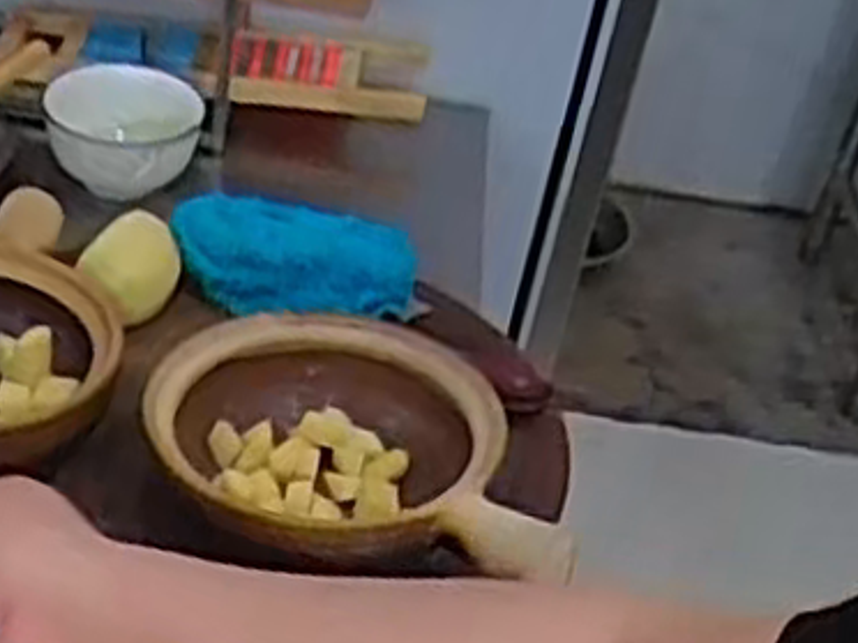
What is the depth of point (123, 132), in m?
1.045
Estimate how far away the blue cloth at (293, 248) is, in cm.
91.8
